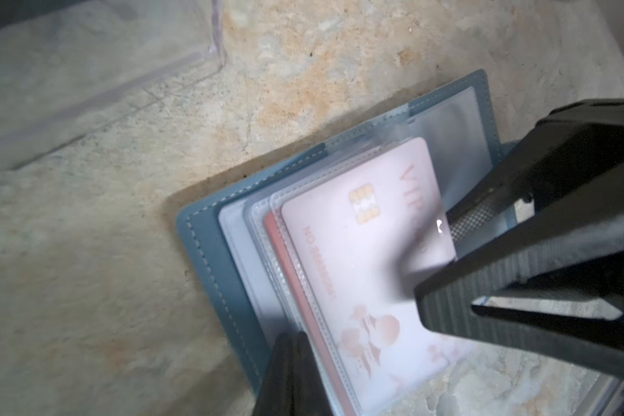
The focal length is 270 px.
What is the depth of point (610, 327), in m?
0.08
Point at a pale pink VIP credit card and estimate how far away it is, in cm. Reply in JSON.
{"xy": [354, 222], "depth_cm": 8.8}
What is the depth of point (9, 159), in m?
0.07
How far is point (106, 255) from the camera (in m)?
0.08
